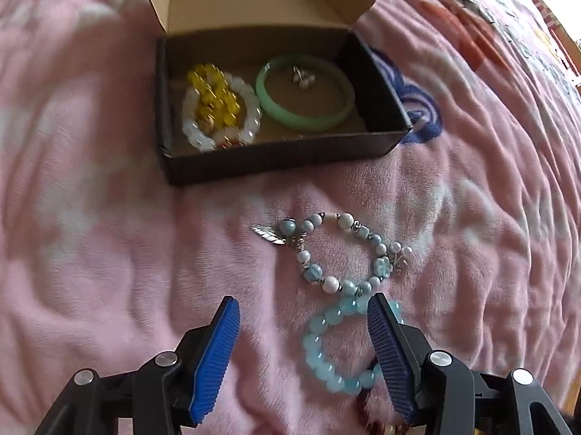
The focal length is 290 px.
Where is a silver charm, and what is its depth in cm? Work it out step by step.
Pixel: (259, 229)
Edge pixels: (255, 224), (284, 244)
Span in pixels = sqrt((284 - 255)^2 + (244 - 224)^2) = 35 px
True span: about 2.1 cm
Distance from the camera = focal length * true span / span in pixels = 290 * 2.1 / 35 = 17.4 cm
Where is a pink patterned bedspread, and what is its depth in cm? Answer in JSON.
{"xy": [63, 257], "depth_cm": 12.7}
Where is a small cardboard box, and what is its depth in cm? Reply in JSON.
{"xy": [233, 12], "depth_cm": 17.6}
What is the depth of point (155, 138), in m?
0.158
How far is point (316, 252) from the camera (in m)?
0.178
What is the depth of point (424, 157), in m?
0.214
